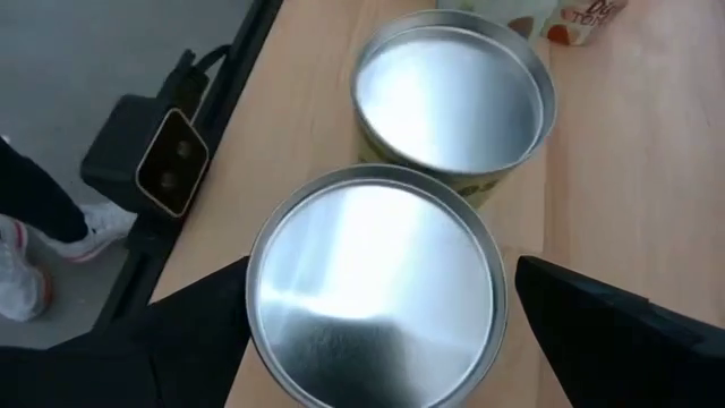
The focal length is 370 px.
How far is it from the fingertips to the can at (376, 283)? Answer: 1.9 cm.
